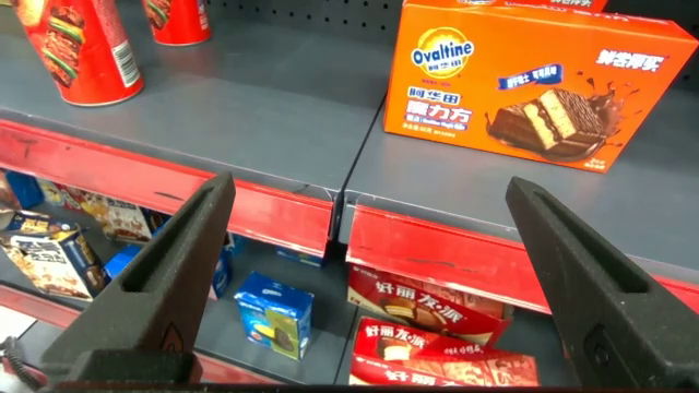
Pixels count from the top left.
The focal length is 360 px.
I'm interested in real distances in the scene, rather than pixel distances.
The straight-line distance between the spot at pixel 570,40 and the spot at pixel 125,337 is 27.1 cm.
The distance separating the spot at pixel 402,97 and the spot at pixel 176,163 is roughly 18.2 cm.
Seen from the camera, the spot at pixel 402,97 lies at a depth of 27.7 cm.
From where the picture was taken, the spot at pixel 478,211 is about 23.9 cm away.
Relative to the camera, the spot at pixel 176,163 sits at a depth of 27.2 cm.
